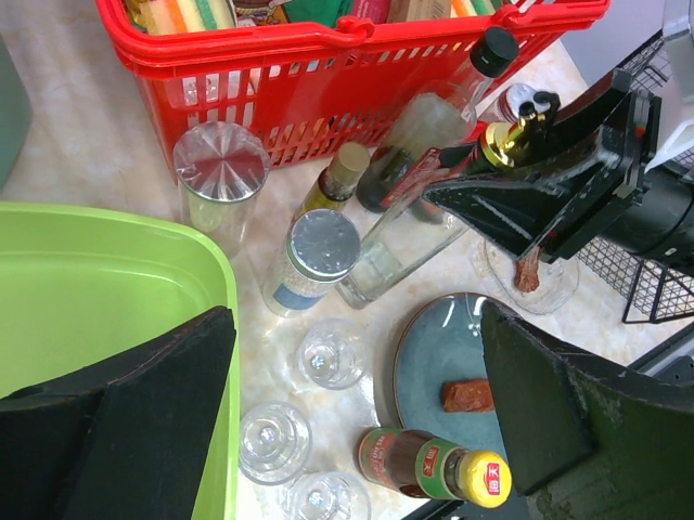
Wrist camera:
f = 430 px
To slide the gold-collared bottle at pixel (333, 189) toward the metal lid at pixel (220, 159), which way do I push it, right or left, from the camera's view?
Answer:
left
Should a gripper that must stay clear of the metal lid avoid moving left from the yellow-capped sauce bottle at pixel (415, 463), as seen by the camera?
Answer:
yes
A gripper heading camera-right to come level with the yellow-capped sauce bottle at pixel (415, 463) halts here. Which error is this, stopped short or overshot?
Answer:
stopped short
